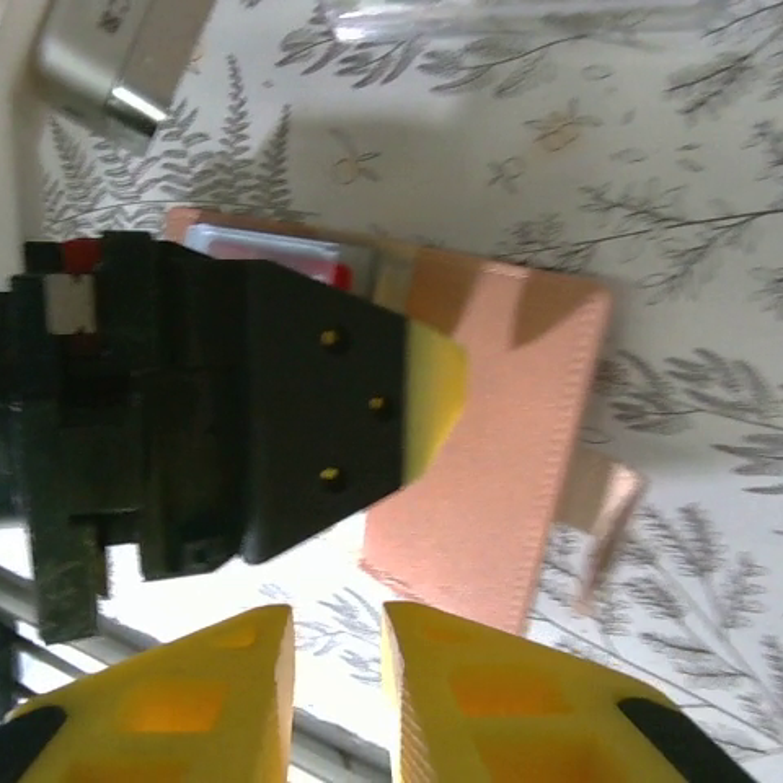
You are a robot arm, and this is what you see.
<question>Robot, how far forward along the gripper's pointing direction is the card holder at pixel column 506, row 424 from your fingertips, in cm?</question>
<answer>8</answer>
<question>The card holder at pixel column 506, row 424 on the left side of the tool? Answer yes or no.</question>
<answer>No</answer>
